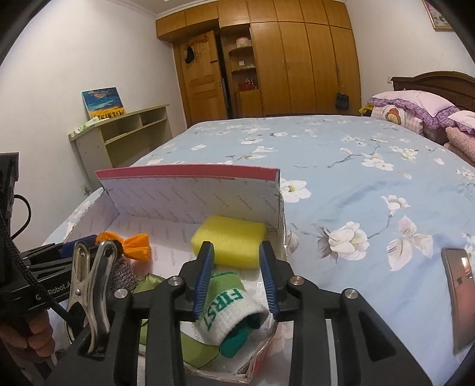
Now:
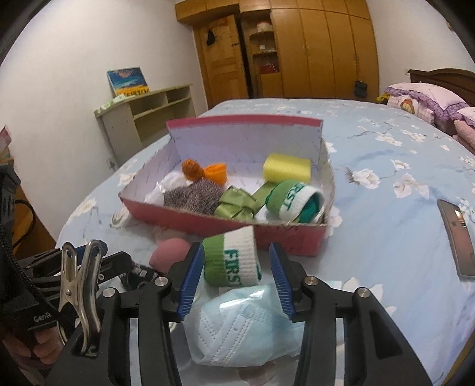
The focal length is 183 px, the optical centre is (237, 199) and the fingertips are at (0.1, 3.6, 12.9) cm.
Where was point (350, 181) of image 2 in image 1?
[324, 253]
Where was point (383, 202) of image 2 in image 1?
[372, 284]
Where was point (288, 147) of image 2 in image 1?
[232, 207]
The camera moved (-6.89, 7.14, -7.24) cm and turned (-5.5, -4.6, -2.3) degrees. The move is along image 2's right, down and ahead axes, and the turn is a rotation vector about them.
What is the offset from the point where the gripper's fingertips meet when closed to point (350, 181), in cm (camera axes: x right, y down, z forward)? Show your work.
Match in image 1: (324, 253)
Lens distortion: too large to triangulate
Estimated depth: about 24.3 cm
Right of the camera: about 17.4 cm
Down from the camera: about -2.8 cm
From the fingertips = (right, down, depth) - fingertips = (17.4, -2.8, 24.3) - (0.1, 3.6, 12.9) = (17.3, -6.4, 11.4) cm
Between the fingers? no
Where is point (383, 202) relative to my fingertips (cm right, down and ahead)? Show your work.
Match in image 1: (372, 284)
Lens distortion: too large to triangulate
Estimated depth: about 19.8 cm
Right of the camera: about 20.5 cm
Down from the camera: about 0.4 cm
From the fingertips = (right, down, depth) - fingertips = (20.5, 0.4, 19.8) - (0.1, 3.6, 12.9) = (20.4, -3.2, 6.9) cm
Between the fingers? no
